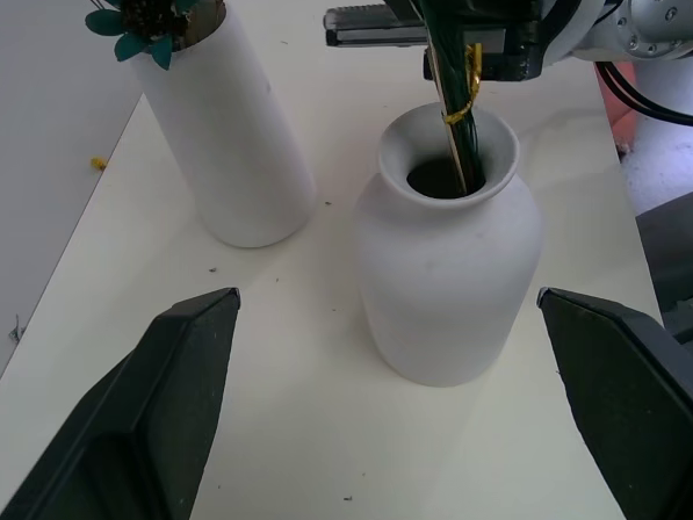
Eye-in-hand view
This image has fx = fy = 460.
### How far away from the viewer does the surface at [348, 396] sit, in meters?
0.25 meters.

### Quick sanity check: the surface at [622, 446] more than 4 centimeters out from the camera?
Yes.

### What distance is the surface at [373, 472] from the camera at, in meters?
0.23 meters.

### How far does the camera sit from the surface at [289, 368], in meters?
0.26 meters.

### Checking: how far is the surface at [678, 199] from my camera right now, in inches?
17 inches.

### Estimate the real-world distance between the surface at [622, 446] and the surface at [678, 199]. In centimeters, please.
46 centimeters.

